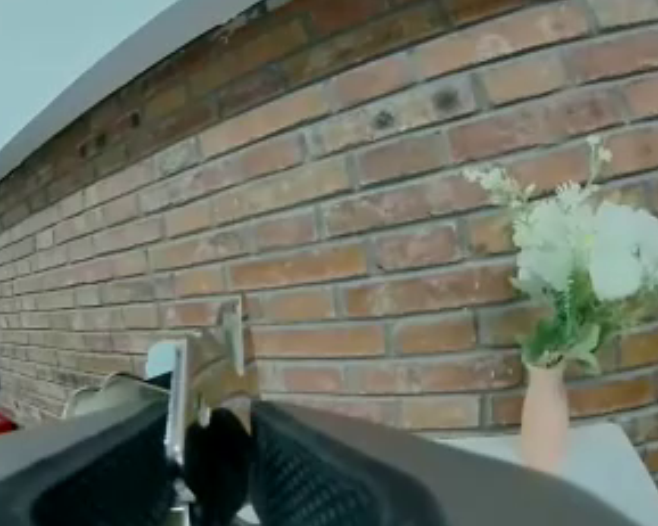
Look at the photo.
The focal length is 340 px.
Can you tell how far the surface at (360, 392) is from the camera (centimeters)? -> 51.7
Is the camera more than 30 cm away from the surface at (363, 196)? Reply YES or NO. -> YES
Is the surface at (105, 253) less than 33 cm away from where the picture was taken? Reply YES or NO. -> NO
